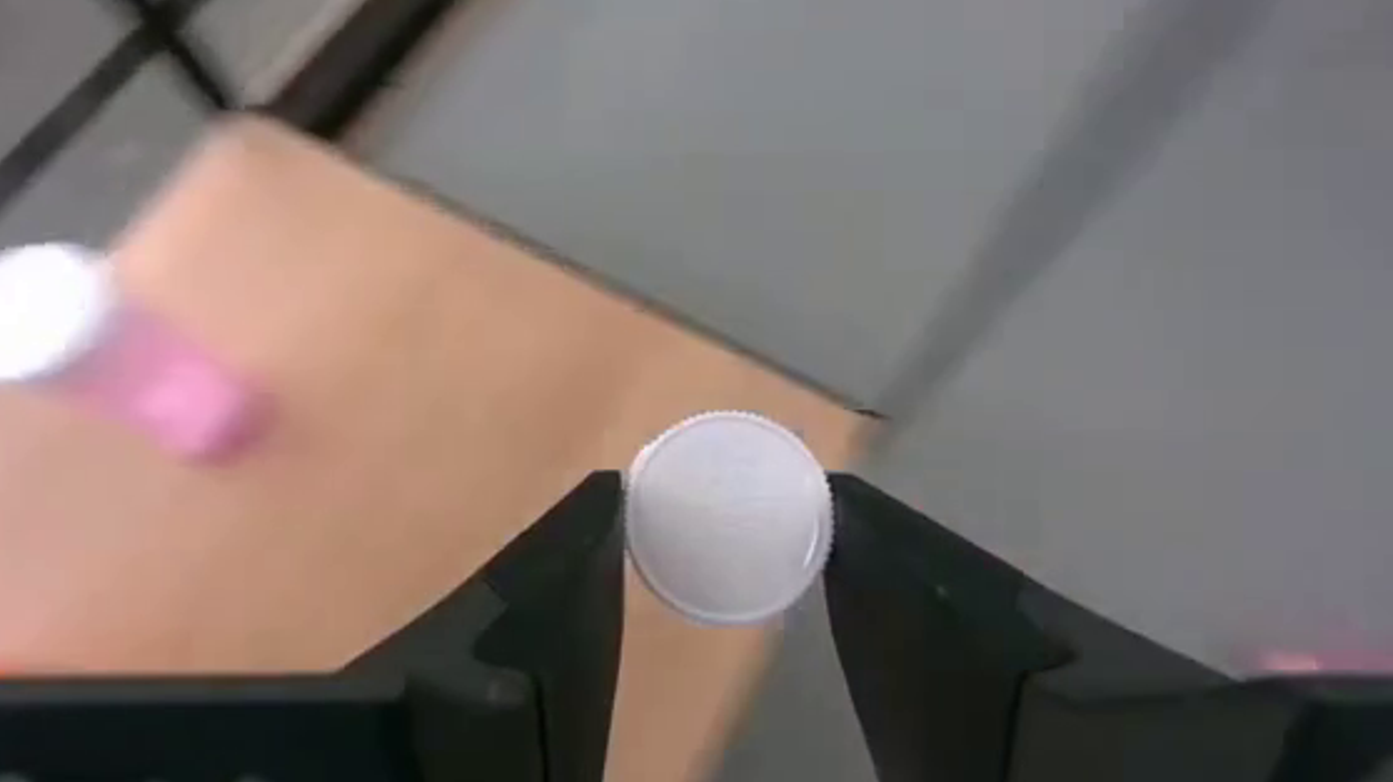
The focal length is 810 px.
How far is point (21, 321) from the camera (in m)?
0.14
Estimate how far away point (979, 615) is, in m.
0.07
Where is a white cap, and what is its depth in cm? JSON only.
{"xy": [730, 498], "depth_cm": 10.9}
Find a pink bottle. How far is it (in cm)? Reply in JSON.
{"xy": [36, 323], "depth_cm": 13.8}
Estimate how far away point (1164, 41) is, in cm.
28.4
